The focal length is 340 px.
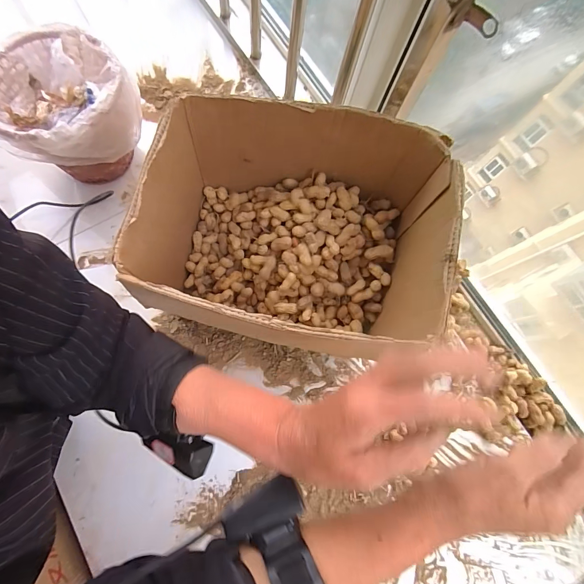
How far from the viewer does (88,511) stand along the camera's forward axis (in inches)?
18.74

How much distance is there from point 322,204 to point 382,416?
327mm

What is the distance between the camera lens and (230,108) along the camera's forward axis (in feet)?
1.242

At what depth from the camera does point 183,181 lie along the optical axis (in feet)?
1.480

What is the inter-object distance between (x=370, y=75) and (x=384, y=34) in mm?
64

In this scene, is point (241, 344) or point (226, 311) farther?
point (241, 344)

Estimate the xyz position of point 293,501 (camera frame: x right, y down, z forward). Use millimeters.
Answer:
(-1, 175, 278)

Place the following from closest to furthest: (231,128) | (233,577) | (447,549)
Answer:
1. (233,577)
2. (231,128)
3. (447,549)

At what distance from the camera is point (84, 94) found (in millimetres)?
475

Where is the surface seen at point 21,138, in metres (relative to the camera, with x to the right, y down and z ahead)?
(-0.381, -0.215, 0.439)

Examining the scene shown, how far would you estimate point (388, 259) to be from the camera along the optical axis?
1.664 feet

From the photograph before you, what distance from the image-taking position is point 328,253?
1.537 feet

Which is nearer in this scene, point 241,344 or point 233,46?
point 241,344

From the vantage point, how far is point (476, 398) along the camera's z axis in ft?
1.897

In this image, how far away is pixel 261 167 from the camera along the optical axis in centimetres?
47.5

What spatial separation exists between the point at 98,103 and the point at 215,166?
188 mm

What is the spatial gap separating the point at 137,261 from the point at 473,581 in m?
0.645

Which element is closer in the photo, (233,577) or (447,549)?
(233,577)

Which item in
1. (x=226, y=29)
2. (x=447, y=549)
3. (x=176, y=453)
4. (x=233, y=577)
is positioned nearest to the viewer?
(x=233, y=577)

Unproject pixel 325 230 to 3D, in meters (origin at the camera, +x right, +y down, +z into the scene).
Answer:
(0.042, -0.083, 0.465)

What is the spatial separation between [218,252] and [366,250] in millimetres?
232

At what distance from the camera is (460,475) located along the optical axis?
262 millimetres

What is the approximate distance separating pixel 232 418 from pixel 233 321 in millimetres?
93
